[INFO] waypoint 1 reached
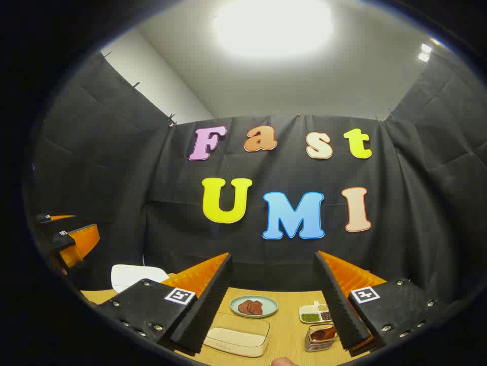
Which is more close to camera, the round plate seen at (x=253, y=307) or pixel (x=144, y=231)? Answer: the round plate seen at (x=253, y=307)
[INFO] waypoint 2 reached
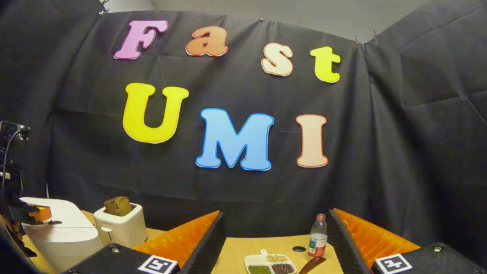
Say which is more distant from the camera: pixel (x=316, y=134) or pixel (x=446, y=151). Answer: pixel (x=316, y=134)
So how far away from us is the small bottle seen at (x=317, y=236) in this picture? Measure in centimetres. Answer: ~56 cm
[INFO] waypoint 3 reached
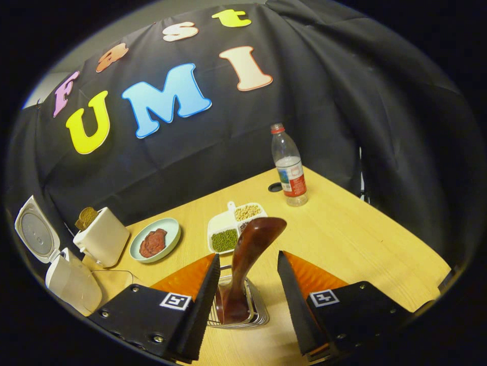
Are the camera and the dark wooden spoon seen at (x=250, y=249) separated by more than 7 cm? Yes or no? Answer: yes
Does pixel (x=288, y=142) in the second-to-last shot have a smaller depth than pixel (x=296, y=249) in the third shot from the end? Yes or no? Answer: no
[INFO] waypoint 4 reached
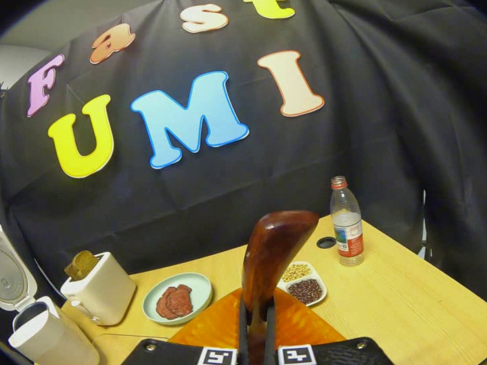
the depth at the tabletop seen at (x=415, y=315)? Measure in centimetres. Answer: ~20 cm
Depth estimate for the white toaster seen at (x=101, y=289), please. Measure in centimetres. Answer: ~41 cm
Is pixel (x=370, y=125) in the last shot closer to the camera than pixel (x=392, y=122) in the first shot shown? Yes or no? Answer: yes
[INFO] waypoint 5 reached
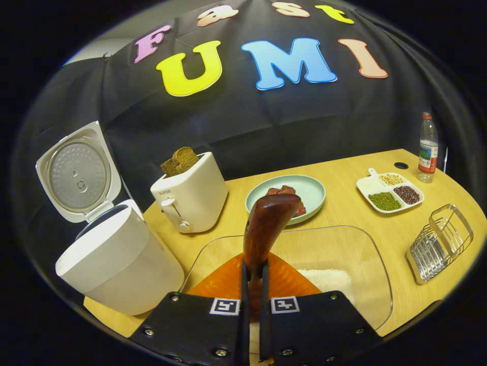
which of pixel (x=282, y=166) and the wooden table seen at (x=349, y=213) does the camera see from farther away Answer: pixel (x=282, y=166)
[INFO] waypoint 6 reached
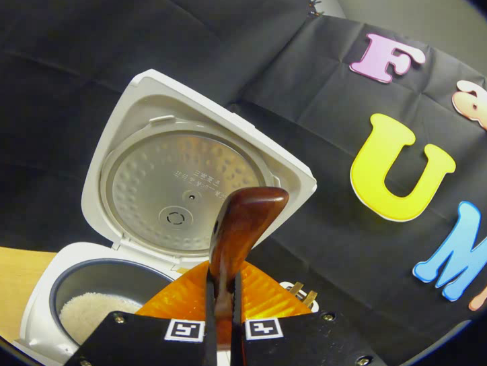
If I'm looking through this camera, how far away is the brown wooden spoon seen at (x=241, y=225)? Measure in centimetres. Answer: ~9 cm
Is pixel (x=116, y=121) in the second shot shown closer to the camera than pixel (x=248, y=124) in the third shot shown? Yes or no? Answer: no
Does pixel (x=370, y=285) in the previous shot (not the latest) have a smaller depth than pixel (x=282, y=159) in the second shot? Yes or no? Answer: yes
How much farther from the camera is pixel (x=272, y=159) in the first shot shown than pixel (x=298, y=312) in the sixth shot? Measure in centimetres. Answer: 95 cm
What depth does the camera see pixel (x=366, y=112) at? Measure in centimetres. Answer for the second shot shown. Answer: ~100 cm
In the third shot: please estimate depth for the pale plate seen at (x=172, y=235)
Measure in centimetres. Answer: ~43 cm
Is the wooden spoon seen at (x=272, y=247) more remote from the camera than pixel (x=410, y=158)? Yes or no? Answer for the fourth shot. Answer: no
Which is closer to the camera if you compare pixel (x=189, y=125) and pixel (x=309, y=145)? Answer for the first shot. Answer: pixel (x=309, y=145)
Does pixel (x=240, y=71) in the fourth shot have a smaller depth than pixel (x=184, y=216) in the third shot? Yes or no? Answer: no
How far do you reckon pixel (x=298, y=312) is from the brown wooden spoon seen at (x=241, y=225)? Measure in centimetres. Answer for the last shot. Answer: ~6 cm
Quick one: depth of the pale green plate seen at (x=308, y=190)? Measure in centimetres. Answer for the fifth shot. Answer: ~41 cm
